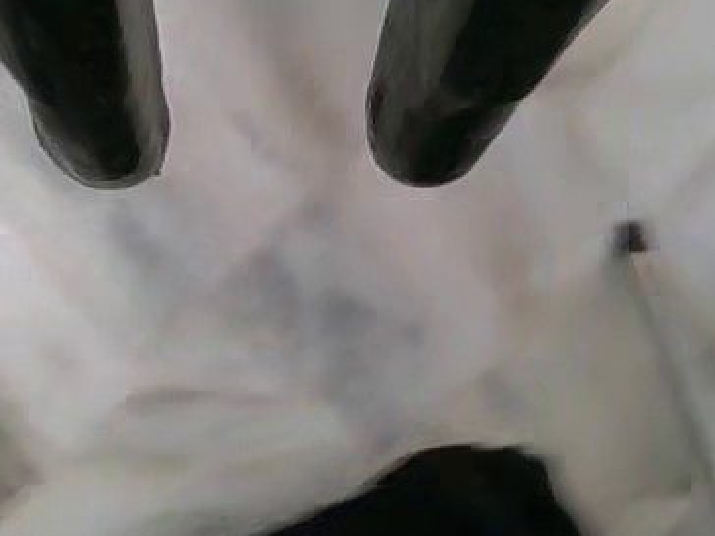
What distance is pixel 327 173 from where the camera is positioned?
0.724 metres

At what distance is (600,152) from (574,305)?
157 mm

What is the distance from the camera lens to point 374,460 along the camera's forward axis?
0.868 meters

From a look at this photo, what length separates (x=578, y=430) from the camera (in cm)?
89.7

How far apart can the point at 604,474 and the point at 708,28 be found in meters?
0.480

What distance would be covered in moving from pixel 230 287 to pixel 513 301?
28.8 centimetres

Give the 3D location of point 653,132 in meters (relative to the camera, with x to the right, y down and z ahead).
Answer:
(0.286, -0.135, 0.810)

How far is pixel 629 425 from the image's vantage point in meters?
0.904

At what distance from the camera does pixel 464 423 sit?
0.869m

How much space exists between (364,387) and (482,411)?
0.433 ft

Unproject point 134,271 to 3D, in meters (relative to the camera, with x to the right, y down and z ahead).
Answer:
(-0.207, 0.003, 0.712)

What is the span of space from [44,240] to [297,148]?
24.3 cm

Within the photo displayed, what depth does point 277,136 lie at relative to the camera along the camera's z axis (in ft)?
2.275

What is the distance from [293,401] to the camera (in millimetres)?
817

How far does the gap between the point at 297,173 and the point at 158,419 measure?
0.949ft

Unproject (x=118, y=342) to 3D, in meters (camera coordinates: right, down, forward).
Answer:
(-0.230, 0.071, 0.740)

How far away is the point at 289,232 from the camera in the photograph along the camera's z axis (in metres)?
0.737

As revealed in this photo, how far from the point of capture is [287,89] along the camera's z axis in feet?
2.222
